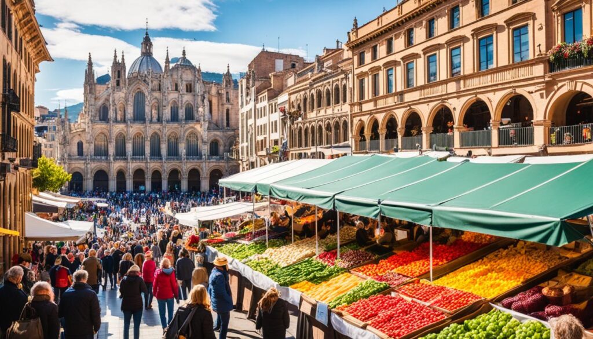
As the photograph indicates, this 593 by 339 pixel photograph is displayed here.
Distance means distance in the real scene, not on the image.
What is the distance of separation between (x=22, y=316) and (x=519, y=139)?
18930 mm

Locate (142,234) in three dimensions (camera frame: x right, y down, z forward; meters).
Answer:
(-10.07, 4.23, 33.34)

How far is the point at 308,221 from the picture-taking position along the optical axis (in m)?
16.1

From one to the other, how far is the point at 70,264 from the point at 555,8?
58.8 feet

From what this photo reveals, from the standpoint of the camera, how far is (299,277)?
10594mm

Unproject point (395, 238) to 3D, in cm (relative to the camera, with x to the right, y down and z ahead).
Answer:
(245, 170, 1262)

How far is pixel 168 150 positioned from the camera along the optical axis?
78312 millimetres

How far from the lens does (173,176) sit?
78.7m

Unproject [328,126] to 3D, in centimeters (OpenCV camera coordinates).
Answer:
(237, -316, 3772)

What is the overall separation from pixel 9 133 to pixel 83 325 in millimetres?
12927

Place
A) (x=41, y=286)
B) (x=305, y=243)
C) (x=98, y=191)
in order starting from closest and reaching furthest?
(x=41, y=286), (x=305, y=243), (x=98, y=191)

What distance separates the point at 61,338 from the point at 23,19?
16.8 metres

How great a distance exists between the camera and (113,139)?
75312 millimetres

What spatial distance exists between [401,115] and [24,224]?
1845 centimetres

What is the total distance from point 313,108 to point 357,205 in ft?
105

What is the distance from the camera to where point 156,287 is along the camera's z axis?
986cm

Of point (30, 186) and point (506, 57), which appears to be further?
point (30, 186)

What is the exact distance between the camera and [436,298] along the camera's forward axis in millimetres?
8125

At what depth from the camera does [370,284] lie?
9.23 m

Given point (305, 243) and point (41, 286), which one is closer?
point (41, 286)

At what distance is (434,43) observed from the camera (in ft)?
81.9

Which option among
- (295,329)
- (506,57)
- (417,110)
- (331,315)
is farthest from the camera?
(417,110)

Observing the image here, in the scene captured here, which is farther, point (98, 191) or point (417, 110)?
point (98, 191)
